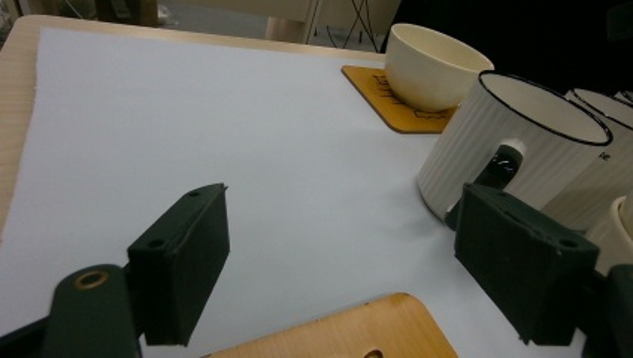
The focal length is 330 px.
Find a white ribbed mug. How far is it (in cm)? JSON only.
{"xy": [512, 115], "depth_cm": 18.4}
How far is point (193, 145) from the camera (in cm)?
23.5
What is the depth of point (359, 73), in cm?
41.2
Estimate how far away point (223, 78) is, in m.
0.317
